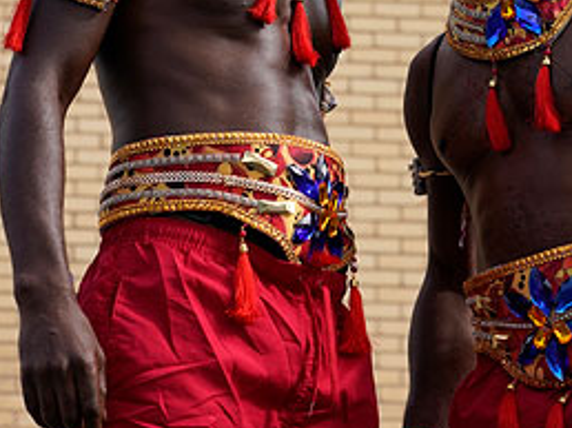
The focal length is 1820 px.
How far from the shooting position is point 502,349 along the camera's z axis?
4080mm

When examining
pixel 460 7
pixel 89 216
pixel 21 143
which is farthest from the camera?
pixel 89 216

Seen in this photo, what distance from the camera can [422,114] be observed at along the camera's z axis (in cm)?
444

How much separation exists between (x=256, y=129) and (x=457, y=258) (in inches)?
36.5

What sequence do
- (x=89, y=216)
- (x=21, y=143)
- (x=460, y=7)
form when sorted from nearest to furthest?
(x=21, y=143)
(x=460, y=7)
(x=89, y=216)

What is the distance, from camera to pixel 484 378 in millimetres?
4145

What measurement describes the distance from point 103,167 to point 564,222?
4.41 m

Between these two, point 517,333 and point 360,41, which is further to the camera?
point 360,41

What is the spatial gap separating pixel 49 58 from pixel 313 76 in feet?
2.23

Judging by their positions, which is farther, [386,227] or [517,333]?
[386,227]

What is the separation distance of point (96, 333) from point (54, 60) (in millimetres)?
552

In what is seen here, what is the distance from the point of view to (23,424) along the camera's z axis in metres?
7.85

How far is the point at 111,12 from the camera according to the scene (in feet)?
12.2

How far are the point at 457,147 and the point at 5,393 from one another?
4.09 m

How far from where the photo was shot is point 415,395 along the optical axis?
179 inches

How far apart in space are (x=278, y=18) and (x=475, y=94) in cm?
54

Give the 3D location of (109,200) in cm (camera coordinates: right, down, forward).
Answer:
(-37, -3, 382)

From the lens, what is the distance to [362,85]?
828cm

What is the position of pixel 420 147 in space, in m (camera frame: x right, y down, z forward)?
(0.33, -0.17, 4.56)

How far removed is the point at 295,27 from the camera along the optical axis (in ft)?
12.9

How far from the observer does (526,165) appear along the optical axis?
4039 millimetres

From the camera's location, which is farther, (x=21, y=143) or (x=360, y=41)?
(x=360, y=41)

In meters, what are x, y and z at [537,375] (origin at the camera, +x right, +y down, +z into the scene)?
(0.54, 0.35, 4.00)
